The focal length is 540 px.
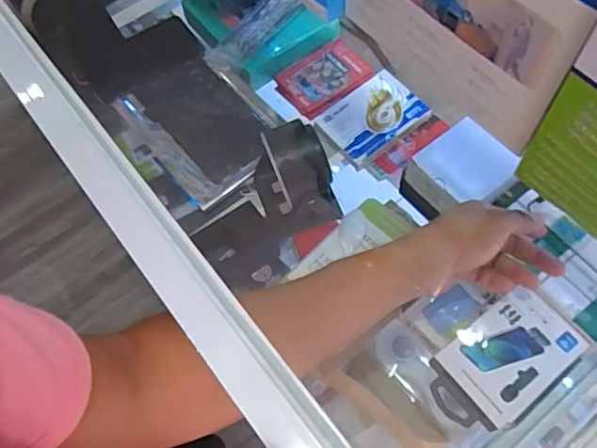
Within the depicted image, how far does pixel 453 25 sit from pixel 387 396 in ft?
1.620

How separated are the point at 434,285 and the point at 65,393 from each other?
289mm

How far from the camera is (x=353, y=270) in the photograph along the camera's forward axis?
431 millimetres

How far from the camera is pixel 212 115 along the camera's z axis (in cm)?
72.4

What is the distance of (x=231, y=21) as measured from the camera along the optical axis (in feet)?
2.376

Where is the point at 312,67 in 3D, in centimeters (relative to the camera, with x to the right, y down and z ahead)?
(1.9, -21.5, 73.7)

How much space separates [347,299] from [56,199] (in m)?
1.345

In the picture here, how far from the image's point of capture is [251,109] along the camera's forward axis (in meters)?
0.720

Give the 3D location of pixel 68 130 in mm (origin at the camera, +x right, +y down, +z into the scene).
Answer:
(-170, -69, 397)

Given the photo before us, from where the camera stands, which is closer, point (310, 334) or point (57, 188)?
point (310, 334)

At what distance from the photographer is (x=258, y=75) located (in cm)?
72.2

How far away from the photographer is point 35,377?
0.273 metres

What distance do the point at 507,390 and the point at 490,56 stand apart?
0.301 meters

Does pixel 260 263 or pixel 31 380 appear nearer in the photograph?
pixel 31 380

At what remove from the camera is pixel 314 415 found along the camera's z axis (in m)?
0.313

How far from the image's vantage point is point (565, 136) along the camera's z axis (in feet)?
1.007

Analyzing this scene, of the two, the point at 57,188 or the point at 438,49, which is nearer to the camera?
the point at 438,49

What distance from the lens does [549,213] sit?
54.3 cm

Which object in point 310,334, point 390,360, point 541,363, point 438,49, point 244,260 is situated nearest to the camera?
point 438,49

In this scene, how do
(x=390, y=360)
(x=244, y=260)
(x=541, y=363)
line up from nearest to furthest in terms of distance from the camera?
(x=541, y=363), (x=244, y=260), (x=390, y=360)

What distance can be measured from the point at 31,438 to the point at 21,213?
4.731ft

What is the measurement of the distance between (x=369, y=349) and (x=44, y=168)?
4.159ft

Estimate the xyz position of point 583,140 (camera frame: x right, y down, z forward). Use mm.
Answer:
(158, -46, 298)
